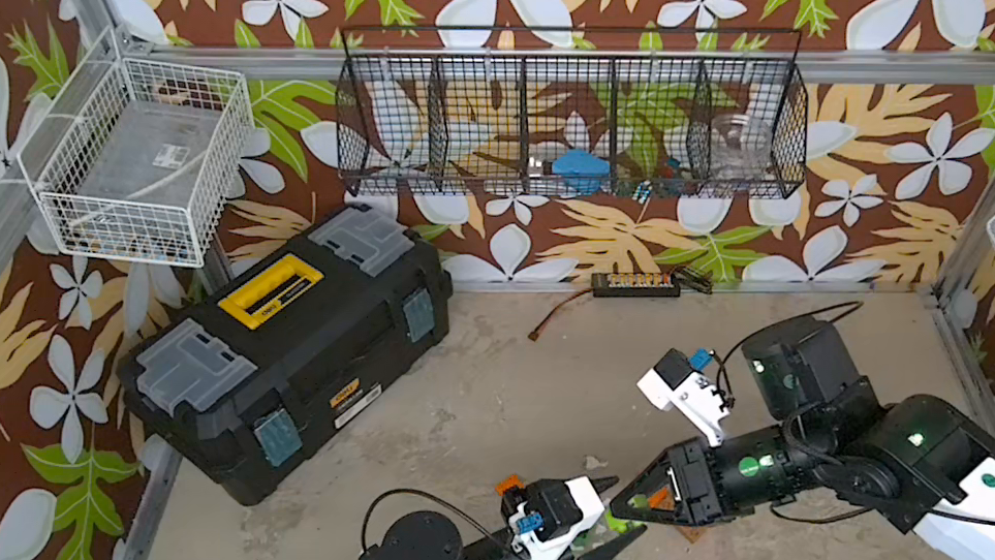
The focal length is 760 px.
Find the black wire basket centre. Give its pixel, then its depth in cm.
(494, 110), 100.2 cm
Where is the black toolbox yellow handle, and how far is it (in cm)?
(235, 391), 87.8 cm
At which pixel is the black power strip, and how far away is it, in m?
(601, 286), 1.225 m
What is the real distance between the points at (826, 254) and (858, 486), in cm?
80.0
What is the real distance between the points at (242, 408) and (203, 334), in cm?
12.4
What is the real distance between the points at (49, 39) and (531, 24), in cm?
54.3
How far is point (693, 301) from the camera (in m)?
1.223
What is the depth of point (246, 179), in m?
1.109
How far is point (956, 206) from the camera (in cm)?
115.4
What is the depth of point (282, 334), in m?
0.942
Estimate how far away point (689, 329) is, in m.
1.180
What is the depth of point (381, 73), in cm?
93.6
